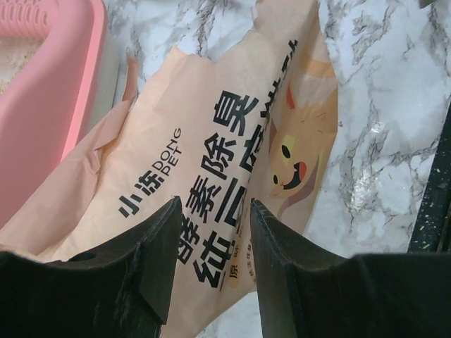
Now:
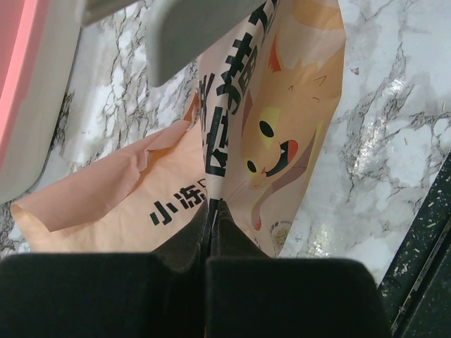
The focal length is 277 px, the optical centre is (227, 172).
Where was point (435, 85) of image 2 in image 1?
[405, 130]
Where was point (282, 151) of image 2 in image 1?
moved
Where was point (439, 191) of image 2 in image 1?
[426, 216]
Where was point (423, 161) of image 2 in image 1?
[408, 191]
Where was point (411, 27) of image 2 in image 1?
[377, 87]
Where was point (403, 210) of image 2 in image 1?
[398, 234]
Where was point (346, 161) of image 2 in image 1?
[343, 197]
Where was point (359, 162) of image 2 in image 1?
[354, 197]
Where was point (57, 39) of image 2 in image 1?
[97, 119]
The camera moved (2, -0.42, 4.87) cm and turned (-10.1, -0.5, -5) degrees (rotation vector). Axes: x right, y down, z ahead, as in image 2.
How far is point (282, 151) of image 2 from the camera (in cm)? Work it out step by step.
Match in image 1: it moved, so can't triangulate
Depth: about 17.7 cm
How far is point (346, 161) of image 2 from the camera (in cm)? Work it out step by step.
Match in image 1: (343, 197)
Lens distortion: small
Corrected for the turn = (343, 197) rotated by (10.1, 0.5, 5) degrees = (345, 158)
Disparity in y = 158 - 161 = -3 px, too small to triangulate
Depth: about 26.5 cm
